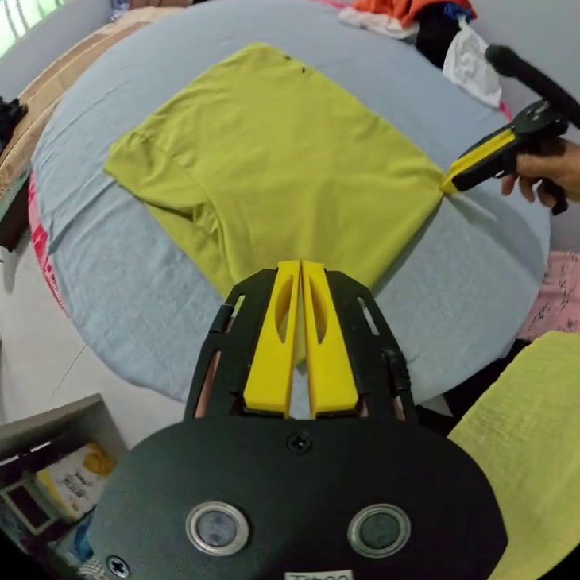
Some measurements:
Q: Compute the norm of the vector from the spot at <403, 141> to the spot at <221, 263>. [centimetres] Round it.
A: About 39 centimetres apart.
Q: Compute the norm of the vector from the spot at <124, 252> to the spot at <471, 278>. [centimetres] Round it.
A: About 58 centimetres apart.
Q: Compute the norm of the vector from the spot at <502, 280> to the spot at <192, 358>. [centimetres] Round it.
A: About 57 centimetres apart.
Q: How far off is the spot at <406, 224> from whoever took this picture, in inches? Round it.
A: Its depth is about 12 inches.
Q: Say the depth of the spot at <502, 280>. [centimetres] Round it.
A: The depth is 33 centimetres.
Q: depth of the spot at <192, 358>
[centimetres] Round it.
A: 28 centimetres from the camera.
